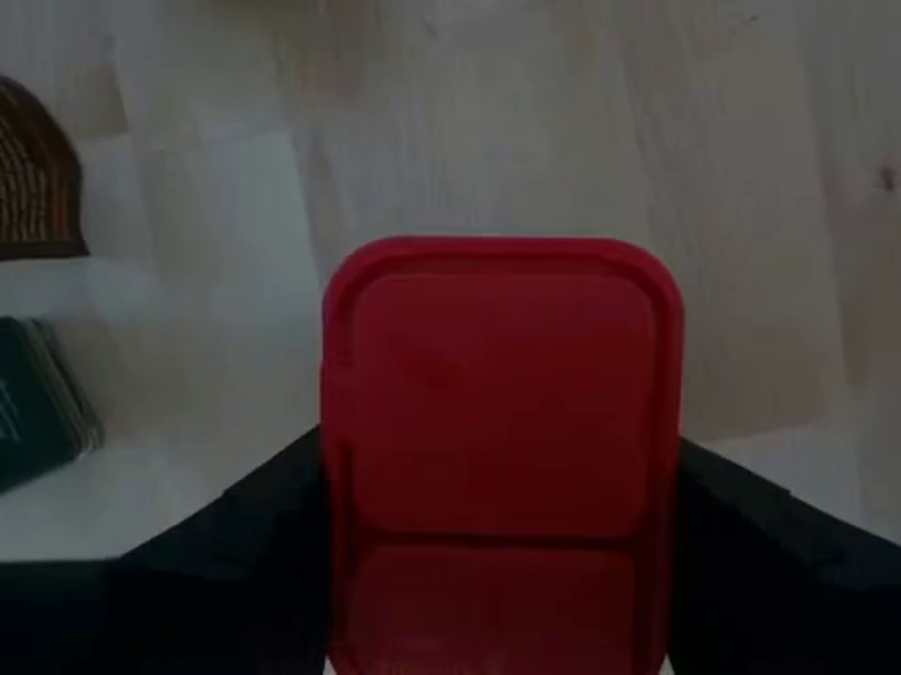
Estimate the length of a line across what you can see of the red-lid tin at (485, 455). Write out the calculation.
True size ≈ 4.6 cm
Edges: (323, 455), (676, 455)
Size in the image = 676 − 323 = 353 px
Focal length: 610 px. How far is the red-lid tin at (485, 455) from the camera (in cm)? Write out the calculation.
Depth = focal length × true size ÷ size in the image = 610 × 4.6 ÷ 353 = 7.9 cm
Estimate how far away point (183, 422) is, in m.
0.167
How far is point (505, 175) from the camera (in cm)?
15.6
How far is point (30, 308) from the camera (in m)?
0.167
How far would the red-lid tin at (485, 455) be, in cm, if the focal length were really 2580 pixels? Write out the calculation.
Depth = focal length × true size ÷ size in the image = 2580 × 4.6 ÷ 353 = 33.6 cm
